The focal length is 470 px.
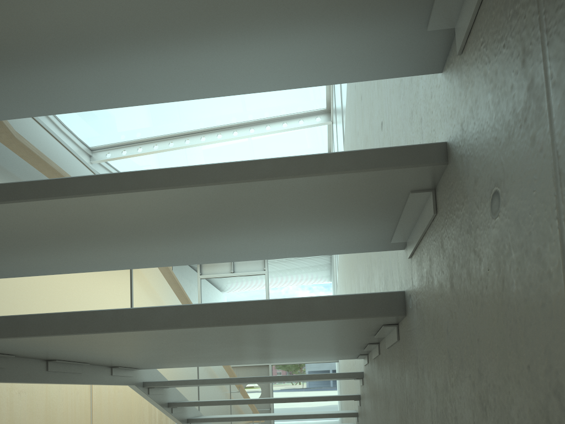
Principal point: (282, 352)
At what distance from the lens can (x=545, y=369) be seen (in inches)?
18.2

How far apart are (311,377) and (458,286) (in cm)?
239

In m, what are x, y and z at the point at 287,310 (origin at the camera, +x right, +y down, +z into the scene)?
(0.01, -0.12, 1.31)

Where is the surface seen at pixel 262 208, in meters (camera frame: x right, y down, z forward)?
(-0.04, -0.29, 0.94)

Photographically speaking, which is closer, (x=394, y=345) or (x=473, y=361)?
(x=473, y=361)

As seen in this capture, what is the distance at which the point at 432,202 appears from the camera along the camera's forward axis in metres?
0.88

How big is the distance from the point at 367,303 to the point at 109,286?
81.1 inches

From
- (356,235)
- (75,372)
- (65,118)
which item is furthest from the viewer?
(65,118)

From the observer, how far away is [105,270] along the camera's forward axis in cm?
133

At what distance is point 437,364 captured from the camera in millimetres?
929

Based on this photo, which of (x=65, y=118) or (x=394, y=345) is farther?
(x=65, y=118)

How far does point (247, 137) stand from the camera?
27.9ft

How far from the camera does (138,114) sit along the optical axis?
307 inches

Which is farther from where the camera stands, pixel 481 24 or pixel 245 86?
pixel 245 86

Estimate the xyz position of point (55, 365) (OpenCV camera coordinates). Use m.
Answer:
(-1.08, 0.06, 2.22)

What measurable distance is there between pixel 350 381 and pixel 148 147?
20.1ft

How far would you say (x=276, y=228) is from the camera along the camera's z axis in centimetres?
105

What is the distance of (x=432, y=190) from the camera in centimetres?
88

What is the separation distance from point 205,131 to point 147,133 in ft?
3.42

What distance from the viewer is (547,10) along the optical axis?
1.39ft

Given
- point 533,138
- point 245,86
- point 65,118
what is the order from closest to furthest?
point 533,138, point 245,86, point 65,118

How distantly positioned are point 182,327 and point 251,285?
40.4 ft

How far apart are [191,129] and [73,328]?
8138 mm
